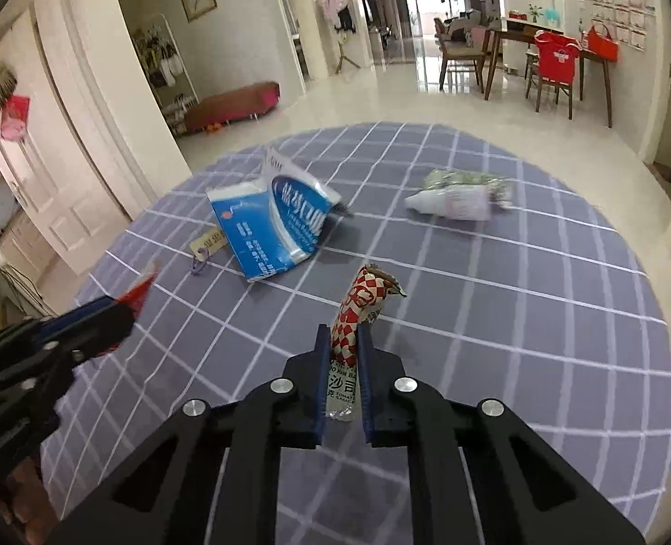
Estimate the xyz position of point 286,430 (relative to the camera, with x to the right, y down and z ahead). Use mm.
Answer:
(-14, 43, 68)

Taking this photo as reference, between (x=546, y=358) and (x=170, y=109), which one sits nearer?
(x=546, y=358)

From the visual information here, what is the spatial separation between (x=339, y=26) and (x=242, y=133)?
2225 millimetres

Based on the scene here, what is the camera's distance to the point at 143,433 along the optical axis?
158 mm

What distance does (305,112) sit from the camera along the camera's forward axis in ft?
8.299

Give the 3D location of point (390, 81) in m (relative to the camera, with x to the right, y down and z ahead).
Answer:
(0.633, -2.241, 2.716)

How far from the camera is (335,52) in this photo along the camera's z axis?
10.434ft

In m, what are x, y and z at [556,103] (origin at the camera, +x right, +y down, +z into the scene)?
(2.237, -1.714, 1.800)

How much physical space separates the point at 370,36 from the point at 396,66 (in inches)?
29.08

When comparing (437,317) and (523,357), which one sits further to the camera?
(437,317)

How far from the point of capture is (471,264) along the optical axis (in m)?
0.184

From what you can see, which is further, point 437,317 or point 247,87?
point 247,87

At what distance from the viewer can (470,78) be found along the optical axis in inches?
95.42

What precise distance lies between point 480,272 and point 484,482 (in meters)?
0.152

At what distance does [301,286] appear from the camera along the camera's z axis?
0.215m

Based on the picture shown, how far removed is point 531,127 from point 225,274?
2378mm

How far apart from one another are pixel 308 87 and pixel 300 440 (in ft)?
13.511

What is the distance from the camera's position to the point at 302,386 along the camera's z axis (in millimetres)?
85

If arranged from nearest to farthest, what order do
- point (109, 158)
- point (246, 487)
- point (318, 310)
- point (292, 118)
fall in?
point (246, 487), point (318, 310), point (109, 158), point (292, 118)

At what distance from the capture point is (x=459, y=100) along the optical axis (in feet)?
6.688

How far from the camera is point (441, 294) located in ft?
0.578

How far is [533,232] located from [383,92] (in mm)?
2942

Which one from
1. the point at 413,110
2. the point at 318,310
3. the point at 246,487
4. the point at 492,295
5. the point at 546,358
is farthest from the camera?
the point at 413,110
